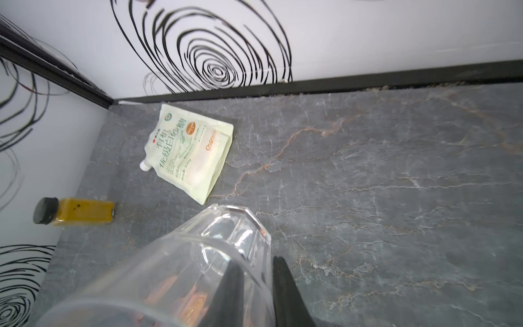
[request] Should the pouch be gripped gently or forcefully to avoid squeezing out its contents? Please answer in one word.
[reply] Gently
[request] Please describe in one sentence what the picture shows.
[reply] The picture shows a dark, marble-patterned surface holding a pale pouch with printed text and a small container of yellow-orange contents with a dark cap, with a clear, transparent object close to the camera and white panels bearing black curved lines behind.
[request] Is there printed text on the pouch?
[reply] Yes, there is printed text on the pouch.
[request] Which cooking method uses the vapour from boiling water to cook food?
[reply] Steaming
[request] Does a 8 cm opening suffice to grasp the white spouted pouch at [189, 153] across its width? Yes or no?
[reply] no
